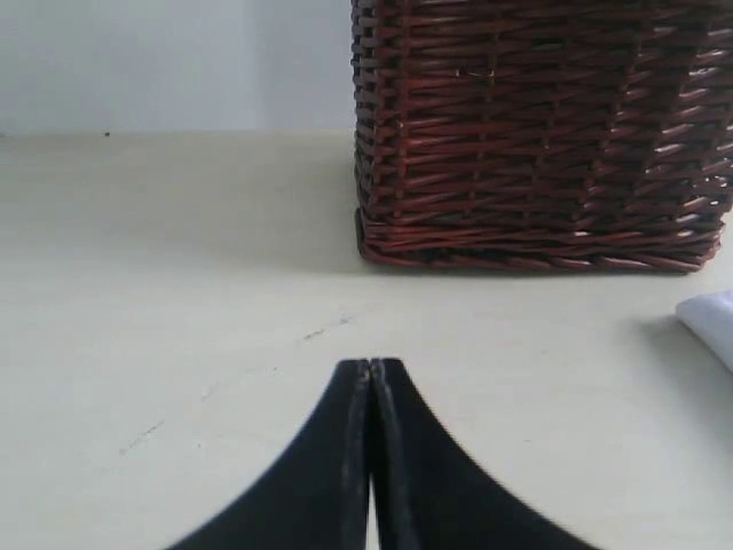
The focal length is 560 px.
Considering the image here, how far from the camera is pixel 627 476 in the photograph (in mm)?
293

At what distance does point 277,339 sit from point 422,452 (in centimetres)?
30.5

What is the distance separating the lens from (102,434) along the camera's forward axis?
31.6 cm

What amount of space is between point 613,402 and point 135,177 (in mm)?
478

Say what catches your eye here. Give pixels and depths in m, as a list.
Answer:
- T-shirt (710,321): 0.349 m
- basket (538,138): 0.365 m

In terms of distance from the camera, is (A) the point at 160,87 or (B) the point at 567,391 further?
(A) the point at 160,87

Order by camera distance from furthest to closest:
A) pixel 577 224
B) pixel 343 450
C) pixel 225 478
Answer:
pixel 577 224 → pixel 225 478 → pixel 343 450

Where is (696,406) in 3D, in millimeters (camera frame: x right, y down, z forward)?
(193, 91, 331)

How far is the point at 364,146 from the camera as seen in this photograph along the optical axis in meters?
0.40

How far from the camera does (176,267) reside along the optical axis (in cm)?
44.6

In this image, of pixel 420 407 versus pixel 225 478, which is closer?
pixel 420 407

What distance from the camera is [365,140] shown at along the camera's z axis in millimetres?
401

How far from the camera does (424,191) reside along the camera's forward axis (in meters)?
0.39

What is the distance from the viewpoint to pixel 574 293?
1.368ft

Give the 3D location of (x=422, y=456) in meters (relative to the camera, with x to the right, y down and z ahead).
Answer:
(0.008, 0.029, 0.079)

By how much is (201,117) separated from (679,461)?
578 millimetres

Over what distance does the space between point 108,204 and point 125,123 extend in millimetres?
179

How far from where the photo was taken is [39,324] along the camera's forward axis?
1.281 feet
